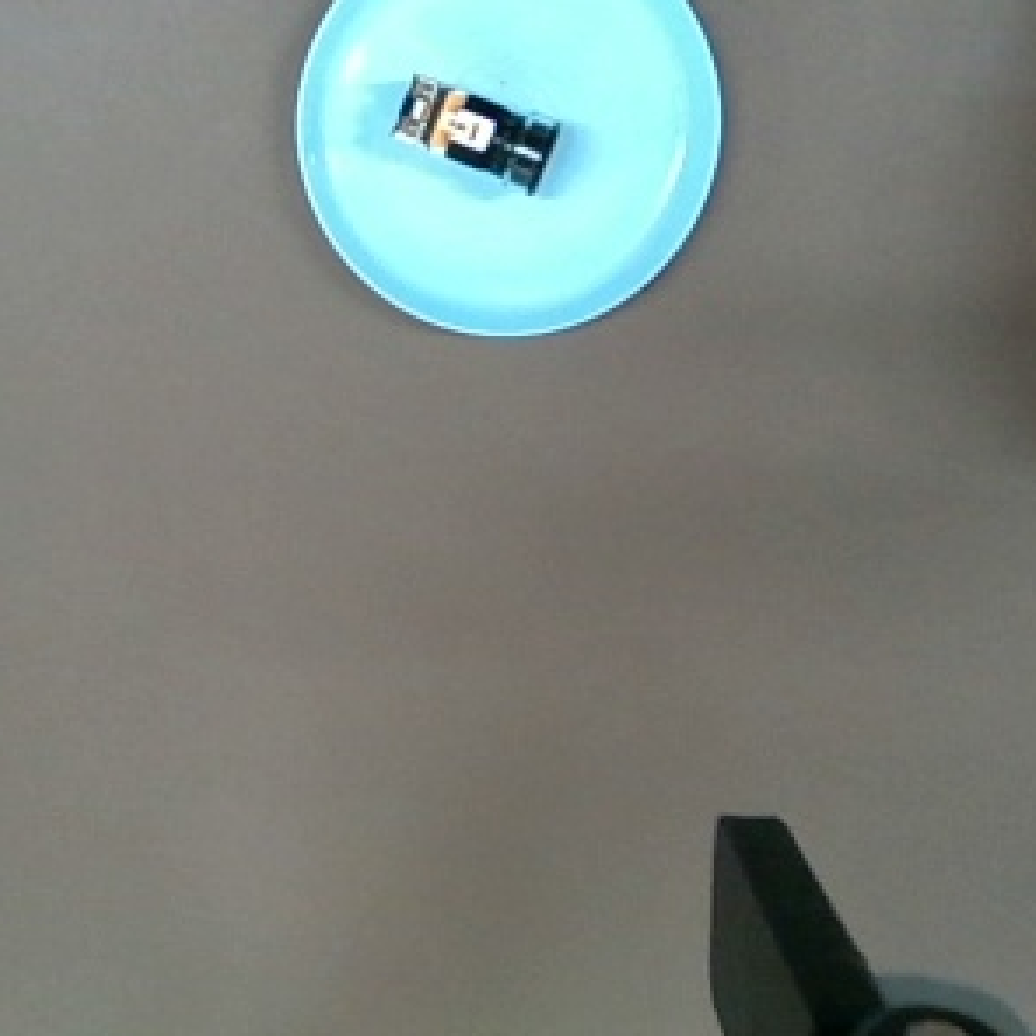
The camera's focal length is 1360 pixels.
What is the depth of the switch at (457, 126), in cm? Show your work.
Real span ≈ 6.5 cm
Opposite edges: (404, 107), (549, 160)
Apparent span = sqrt((549 - 404)^2 + (160 - 107)^2) = 154 px
Distance from the camera = focal length * real span / apparent span = 1360 * 6.5 / 154 = 57.4 cm
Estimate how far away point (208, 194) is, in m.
0.62
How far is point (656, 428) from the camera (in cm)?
63.4
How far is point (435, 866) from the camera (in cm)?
67.7
